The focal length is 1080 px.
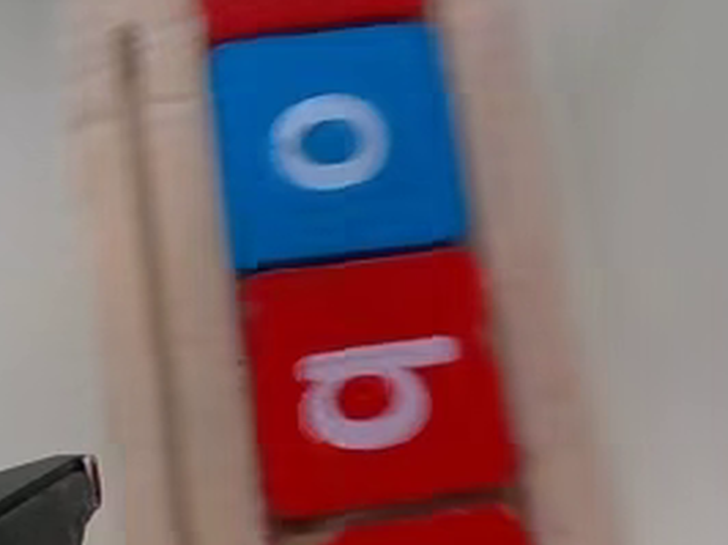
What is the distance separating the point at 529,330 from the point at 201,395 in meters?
0.046

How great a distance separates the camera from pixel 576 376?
146 mm

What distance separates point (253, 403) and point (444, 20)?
0.213ft

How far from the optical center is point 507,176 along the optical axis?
0.158m

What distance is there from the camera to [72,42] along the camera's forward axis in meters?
0.169

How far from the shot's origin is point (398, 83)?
16.1 centimetres

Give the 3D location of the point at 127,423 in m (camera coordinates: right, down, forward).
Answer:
(-0.032, 0.021, 0.148)

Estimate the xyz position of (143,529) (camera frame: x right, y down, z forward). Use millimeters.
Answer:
(-29, 34, 143)

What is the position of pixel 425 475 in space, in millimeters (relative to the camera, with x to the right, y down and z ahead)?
(8, 27, 143)

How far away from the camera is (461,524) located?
0.141 m

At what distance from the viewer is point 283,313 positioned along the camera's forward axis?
15.0 cm

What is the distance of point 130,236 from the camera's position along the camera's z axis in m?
0.158

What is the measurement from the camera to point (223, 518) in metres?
0.143

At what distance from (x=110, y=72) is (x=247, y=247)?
0.036m

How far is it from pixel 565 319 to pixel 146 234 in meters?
0.060

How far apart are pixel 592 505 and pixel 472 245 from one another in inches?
1.57

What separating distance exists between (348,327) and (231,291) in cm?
1.8

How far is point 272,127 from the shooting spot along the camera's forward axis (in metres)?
0.159
